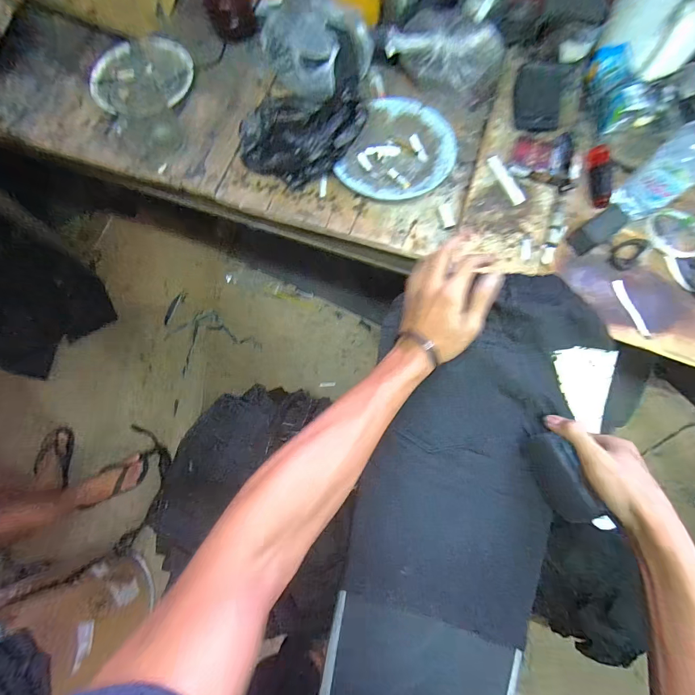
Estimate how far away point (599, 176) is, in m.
0.510
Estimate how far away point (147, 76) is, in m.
0.578
